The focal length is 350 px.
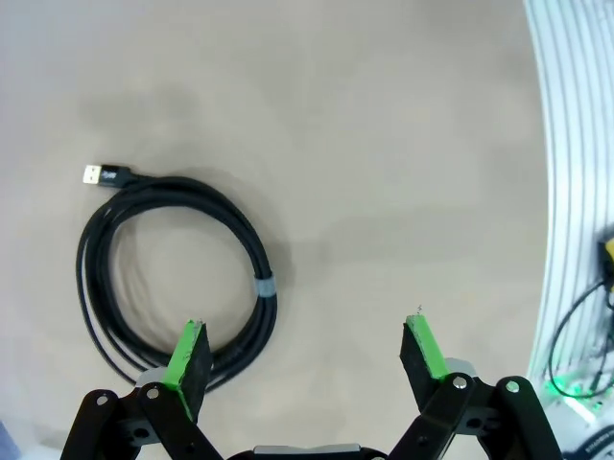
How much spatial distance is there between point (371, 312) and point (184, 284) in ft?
0.42

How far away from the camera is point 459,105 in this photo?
0.658ft

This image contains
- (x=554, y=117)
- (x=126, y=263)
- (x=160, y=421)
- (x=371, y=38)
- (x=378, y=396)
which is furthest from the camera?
(x=554, y=117)

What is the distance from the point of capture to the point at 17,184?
20.0cm

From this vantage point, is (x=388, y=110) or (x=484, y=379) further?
(x=484, y=379)

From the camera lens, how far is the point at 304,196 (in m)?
0.21

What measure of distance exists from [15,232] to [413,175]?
30.3 centimetres

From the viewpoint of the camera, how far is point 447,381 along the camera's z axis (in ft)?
0.31

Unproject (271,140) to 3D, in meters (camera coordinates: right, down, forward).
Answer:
(-0.021, -0.058, 0.203)

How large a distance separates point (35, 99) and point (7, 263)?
137 millimetres

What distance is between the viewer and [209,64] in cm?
19.0

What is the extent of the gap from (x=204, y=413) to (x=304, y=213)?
7.15 inches

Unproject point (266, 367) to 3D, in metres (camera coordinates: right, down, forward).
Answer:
(-0.029, 0.095, 0.240)

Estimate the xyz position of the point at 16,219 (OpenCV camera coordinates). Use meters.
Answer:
(-0.229, -0.013, 0.206)

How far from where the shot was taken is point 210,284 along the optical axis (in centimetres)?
22.3

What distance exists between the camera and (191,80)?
7.55 inches

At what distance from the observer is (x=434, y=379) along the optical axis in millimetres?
98

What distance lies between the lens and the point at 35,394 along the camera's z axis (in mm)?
247

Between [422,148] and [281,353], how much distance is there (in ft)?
0.55

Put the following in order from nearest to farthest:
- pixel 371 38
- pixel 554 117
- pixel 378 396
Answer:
pixel 371 38
pixel 378 396
pixel 554 117

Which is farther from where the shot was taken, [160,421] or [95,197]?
[95,197]

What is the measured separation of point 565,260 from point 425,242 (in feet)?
1.09
